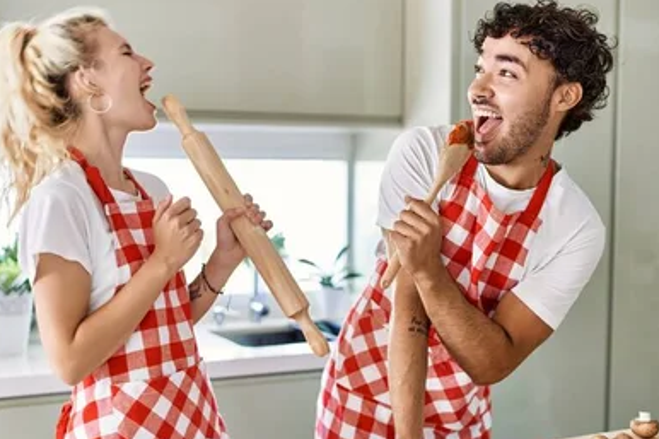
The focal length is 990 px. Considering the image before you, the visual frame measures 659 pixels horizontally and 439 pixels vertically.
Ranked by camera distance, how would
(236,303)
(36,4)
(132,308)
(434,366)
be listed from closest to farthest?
(132,308) < (434,366) < (36,4) < (236,303)

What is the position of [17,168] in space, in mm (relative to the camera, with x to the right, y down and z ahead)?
(-580, -95, 1848)

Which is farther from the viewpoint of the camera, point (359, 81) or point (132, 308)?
point (359, 81)

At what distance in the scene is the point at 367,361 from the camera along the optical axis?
2002 millimetres

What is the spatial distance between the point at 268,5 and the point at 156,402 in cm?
142

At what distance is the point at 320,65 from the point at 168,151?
640mm

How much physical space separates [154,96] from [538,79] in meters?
1.14

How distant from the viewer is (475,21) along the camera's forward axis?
2853 mm

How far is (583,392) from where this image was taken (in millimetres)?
3097

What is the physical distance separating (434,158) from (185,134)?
523mm

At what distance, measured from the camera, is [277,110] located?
2834mm

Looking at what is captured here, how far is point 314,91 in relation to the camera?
2.88 metres

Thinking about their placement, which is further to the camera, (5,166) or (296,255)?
(296,255)

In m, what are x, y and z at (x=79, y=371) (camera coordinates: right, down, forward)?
(-0.42, 0.25, 1.65)

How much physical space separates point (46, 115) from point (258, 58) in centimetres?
105

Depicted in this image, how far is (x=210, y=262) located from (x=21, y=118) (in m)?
0.45

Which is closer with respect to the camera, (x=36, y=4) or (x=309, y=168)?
(x=36, y=4)

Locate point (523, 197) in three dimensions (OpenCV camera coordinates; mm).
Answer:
(388, -44, 1987)

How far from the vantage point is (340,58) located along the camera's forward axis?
2906mm

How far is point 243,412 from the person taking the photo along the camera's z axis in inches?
104

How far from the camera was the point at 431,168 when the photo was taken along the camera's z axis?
203cm

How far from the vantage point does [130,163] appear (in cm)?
313

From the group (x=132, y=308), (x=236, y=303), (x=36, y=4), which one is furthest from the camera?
(x=236, y=303)
